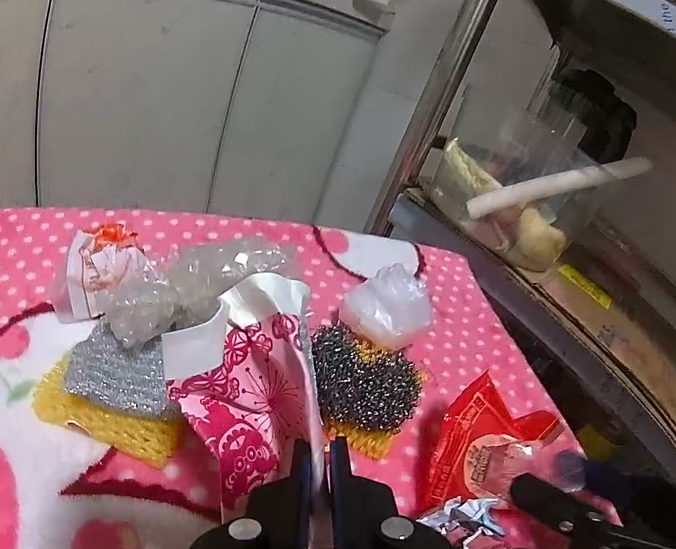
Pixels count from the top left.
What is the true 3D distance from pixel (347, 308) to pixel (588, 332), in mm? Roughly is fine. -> 286
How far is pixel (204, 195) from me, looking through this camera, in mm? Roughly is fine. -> 891
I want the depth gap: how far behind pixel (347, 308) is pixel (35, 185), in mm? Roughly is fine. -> 299
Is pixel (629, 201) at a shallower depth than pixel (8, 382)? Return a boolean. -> false
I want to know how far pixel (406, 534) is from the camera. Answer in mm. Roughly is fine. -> 67
